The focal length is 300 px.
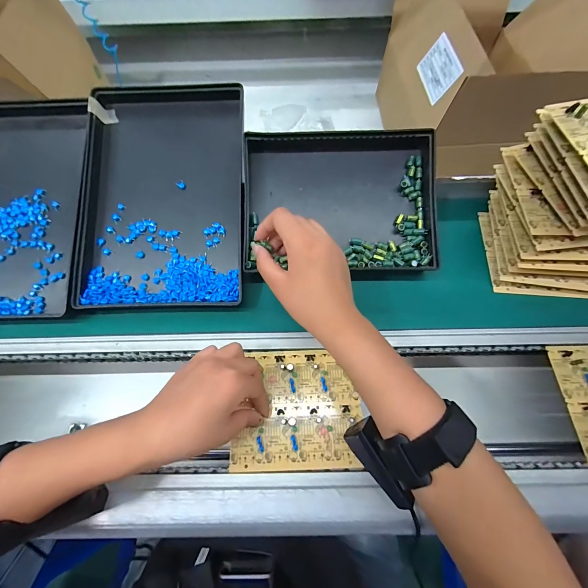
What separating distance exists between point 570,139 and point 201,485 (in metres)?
0.46

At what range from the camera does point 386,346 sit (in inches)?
9.43

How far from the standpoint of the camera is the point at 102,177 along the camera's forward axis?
381 millimetres

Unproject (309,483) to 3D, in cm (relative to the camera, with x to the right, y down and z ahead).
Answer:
(1.5, 18.0, 28.1)

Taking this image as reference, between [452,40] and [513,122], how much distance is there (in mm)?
181

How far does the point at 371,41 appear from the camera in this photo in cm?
84.8

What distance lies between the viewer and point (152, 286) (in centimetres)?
35.8

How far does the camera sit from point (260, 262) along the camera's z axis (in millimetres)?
278

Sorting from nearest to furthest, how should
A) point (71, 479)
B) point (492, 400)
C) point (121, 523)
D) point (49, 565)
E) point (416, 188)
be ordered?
1. point (71, 479)
2. point (121, 523)
3. point (416, 188)
4. point (492, 400)
5. point (49, 565)

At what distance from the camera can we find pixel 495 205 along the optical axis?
37.8 cm

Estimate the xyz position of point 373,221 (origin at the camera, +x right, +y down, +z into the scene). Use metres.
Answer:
(0.101, -0.093, 0.378)

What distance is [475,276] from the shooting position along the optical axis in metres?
0.37

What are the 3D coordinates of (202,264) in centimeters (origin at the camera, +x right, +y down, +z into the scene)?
(-11.1, -3.6, 36.0)

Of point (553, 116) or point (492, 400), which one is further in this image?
point (492, 400)

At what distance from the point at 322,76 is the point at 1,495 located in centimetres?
88.9

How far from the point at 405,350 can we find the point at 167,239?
317 millimetres

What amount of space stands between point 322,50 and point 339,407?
94.7 cm

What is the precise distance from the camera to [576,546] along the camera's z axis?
1.348 feet

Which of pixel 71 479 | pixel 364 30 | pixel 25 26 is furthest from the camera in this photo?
pixel 364 30

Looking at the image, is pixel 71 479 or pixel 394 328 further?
pixel 394 328

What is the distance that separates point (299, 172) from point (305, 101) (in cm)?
40.4

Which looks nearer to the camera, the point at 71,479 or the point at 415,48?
the point at 71,479

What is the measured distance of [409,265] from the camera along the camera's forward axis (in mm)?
349
